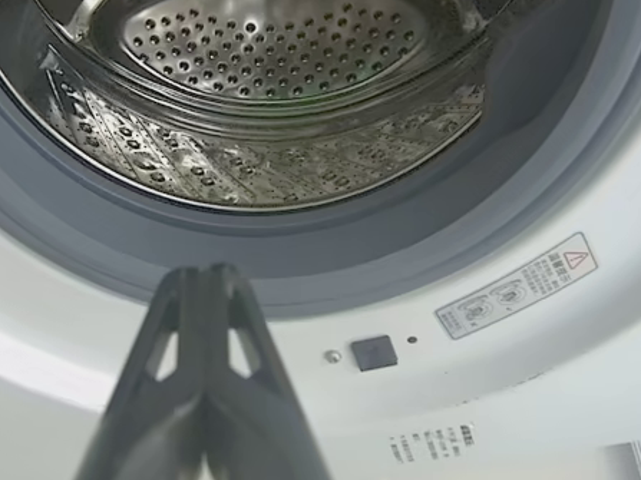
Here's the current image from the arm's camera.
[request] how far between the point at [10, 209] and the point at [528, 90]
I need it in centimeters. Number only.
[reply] 25.9
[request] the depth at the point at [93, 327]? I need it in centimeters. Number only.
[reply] 39.1
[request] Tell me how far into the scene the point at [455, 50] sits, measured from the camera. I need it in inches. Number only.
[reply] 27.8
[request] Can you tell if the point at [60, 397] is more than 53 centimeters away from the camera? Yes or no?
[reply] no
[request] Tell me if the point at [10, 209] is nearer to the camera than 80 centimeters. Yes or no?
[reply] yes
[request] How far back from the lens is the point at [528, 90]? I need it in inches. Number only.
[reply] 13.9
